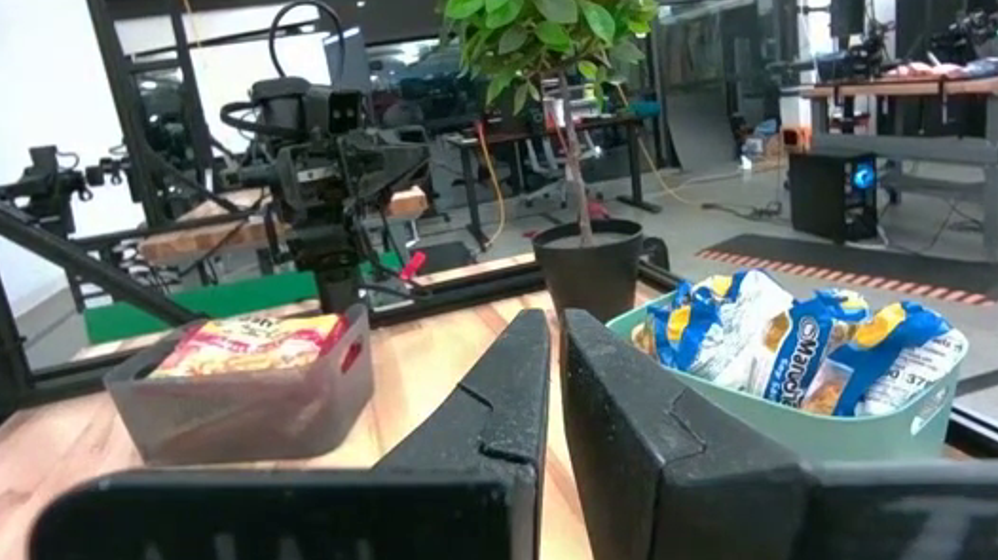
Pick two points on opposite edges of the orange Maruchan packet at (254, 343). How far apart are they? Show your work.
Actual span ≈ 13.1 cm
Endpoints: (175, 350), (338, 337)
Apparent span = sqrt((338 - 175)^2 + (350 - 337)^2) = 164 px
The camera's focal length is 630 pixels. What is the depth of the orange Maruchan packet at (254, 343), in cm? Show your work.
Depth = focal length * actual span / apparent span = 630 * 13.1 / 164 = 50.3 cm
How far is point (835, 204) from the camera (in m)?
3.064
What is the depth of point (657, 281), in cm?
72.2
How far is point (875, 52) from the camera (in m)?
3.149
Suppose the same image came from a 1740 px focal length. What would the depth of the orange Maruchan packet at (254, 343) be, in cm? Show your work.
Depth = focal length * actual span / apparent span = 1740 * 13.1 / 164 = 139.0 cm
